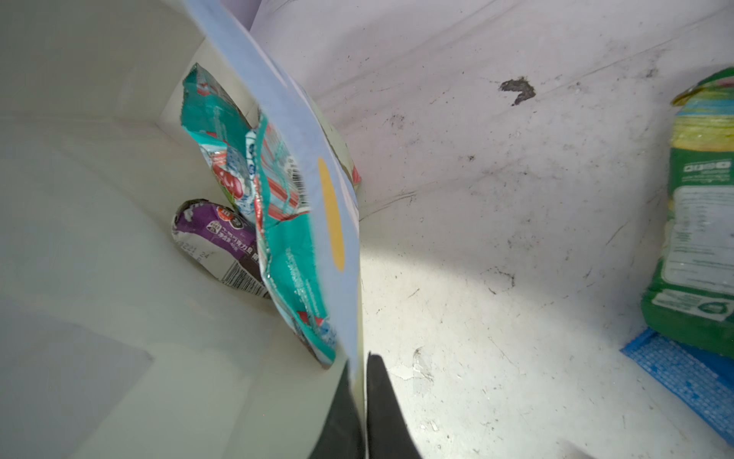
Input: Please identify which of the spot at (604, 273) and the spot at (429, 391) is nearest the camera. Answer in JSON.
Output: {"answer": "spot at (604, 273)"}
Input: Measure how far the spot at (416, 27) and the spot at (471, 440) are from each other. I need it in millimeters. Answer in JSON.
Output: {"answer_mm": 404}
Input: distance camera the spot at (359, 387)
I need it in millimeters. Answer in JSON.
Output: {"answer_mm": 80}
Input: For this image, is the spot at (473, 210) less than 600 mm away from the camera? Answer in JSON.
Output: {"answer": true}
Input: Give the depth of the spot at (429, 310) relative to the camera. I need it in millimeters. Answer in JSON.
Output: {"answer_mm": 233}
Input: What's the depth to the spot at (416, 27)? I need it in millimeters. Answer in JSON.
Output: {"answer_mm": 322}
Input: What's the camera depth reading for the spot at (471, 440)? I need it in millimeters. Answer in JSON.
Output: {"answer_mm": 195}
